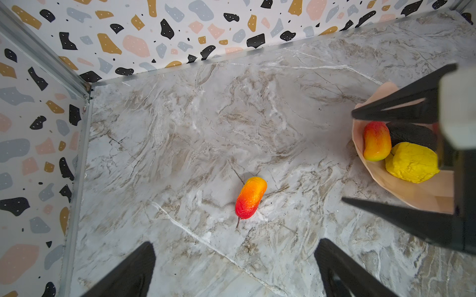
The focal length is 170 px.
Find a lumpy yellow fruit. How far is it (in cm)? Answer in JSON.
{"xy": [410, 161], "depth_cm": 29.5}
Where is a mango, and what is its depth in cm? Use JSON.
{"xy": [377, 139], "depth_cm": 31.8}
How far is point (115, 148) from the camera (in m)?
0.40
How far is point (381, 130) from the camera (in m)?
0.32
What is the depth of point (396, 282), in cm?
27.8
